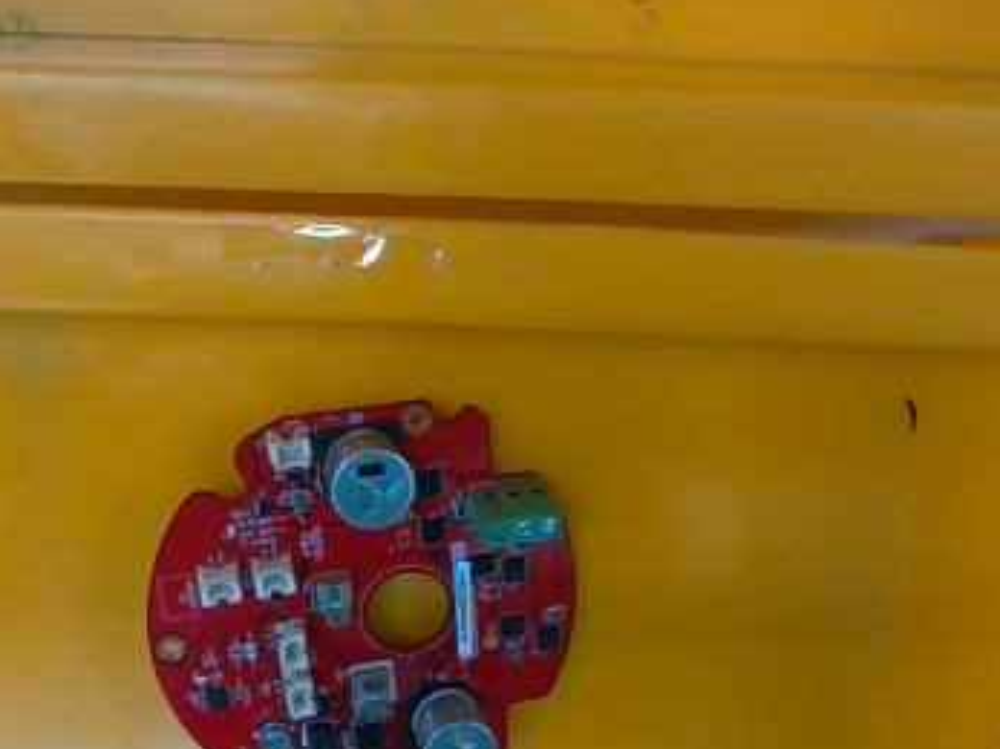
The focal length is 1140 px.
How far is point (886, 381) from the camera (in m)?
0.237
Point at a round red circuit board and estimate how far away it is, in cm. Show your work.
Location: (255, 626)
Edge pixels: (152, 656), (569, 552)
Size in pixels = √((569 − 152)² + (656 − 552)²) = 430 px
Physical size ≈ 9.1 cm
Distance from the camera = focal length × physical size ÷ size in pixels = 1140 × 9.1 ÷ 430 = 24.1 cm
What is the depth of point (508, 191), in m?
0.158
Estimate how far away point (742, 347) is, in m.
0.233
